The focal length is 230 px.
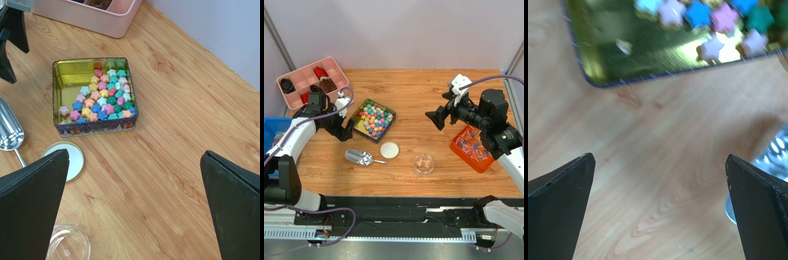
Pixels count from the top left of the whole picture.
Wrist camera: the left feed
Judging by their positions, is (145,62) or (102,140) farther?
(145,62)

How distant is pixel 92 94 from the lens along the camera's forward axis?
535mm

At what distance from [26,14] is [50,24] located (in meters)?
0.08

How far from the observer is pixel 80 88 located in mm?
562

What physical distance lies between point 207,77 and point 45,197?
0.58 m

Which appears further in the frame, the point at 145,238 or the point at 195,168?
the point at 195,168

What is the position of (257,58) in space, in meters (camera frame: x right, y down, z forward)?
(0.312, -0.173, 0.559)

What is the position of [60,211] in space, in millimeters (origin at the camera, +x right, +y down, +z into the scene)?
(-128, 149, 430)

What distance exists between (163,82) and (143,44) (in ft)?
0.46

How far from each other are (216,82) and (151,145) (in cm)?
26.1

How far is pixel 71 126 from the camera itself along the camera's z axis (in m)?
0.46

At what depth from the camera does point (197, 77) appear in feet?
2.00

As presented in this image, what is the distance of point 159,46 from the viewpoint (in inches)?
25.75

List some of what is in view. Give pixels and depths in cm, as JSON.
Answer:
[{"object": "square tin", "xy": [69, 81], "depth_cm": 56.2}, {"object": "candies", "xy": [103, 100], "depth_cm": 53.2}]

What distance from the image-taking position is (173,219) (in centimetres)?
43.9

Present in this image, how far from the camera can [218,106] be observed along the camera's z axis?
572mm

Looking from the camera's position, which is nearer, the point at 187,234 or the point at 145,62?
the point at 187,234

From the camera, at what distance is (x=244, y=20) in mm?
532
